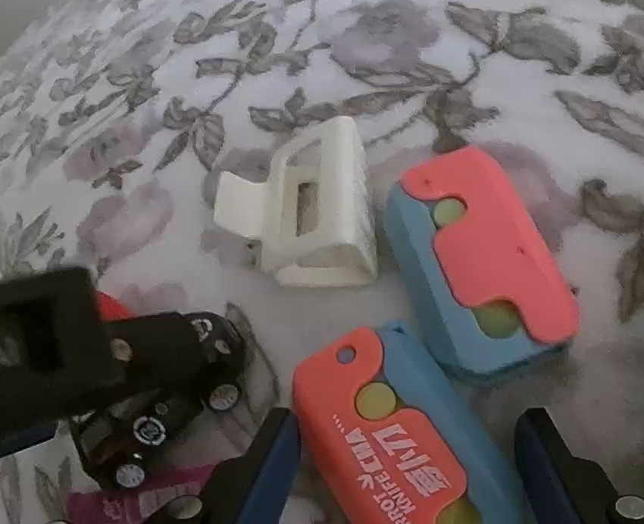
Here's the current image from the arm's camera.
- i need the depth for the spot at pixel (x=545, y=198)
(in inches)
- 5.6 in
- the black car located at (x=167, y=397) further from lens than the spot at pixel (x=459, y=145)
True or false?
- false
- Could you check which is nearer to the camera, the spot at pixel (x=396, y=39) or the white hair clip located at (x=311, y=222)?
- the white hair clip located at (x=311, y=222)
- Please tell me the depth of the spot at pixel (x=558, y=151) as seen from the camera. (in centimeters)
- 15.0 cm
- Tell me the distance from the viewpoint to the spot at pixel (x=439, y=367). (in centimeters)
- 11.8 cm
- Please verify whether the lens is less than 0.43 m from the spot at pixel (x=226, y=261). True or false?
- true
